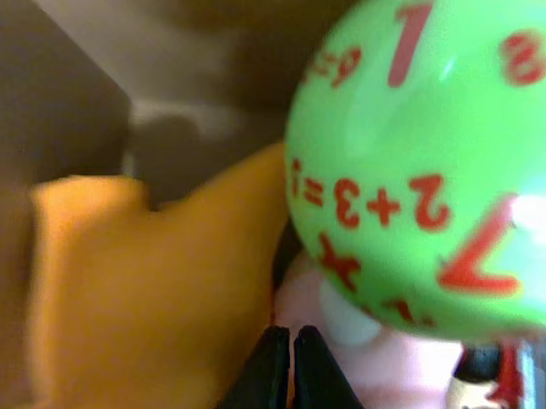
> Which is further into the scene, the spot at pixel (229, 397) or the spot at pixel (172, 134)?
the spot at pixel (172, 134)
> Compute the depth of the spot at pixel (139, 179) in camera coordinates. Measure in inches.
approximately 5.9 inches
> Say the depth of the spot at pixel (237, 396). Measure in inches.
approximately 2.4 inches
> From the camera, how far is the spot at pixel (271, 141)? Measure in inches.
approximately 5.9 inches
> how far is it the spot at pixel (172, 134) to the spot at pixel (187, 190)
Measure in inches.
approximately 0.9 inches
